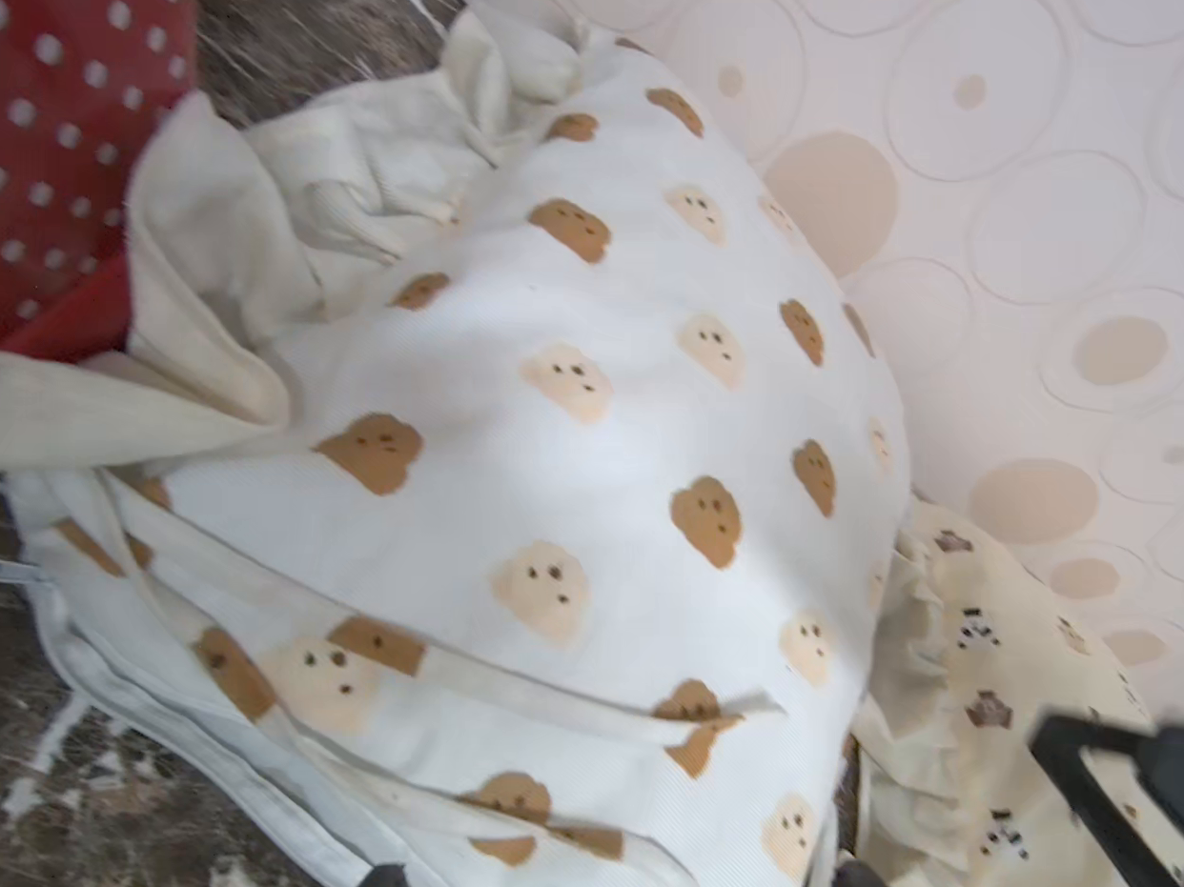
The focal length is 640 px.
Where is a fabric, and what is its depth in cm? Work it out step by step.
Pixel: (481, 548)
Edges: (130, 201), (846, 725)
Size in pixels = sqrt((846 - 130)^2 + (725 - 201)^2) = 887 px
Real size: about 34.0 cm
Depth = focal length * real size / size in pixels = 640 * 34.0 / 887 = 24.5 cm
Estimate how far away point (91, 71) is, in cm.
17.0
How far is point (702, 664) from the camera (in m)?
0.271
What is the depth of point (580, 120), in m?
0.339
